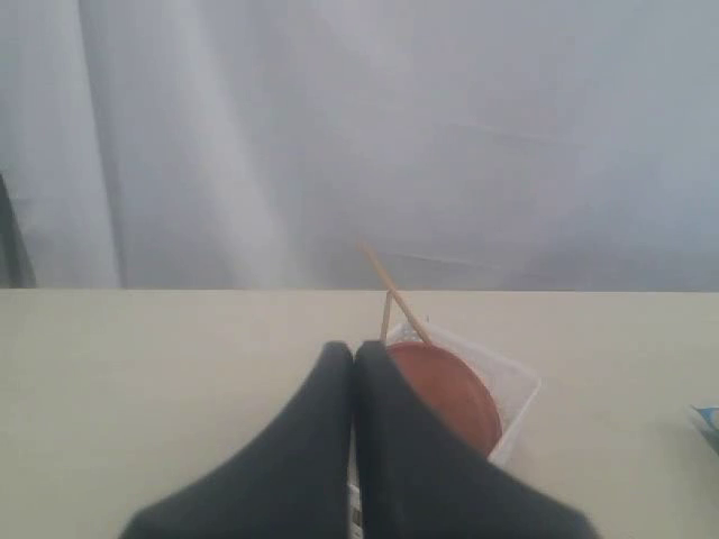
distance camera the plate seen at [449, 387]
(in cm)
52.0 cm.
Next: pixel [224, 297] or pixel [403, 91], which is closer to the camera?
Pixel [224, 297].
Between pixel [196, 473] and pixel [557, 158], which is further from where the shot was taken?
Pixel [557, 158].
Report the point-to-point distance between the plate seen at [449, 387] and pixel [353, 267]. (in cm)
59.6 cm.
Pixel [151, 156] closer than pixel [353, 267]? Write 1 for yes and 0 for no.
1
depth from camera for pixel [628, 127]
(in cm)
101.2 cm.
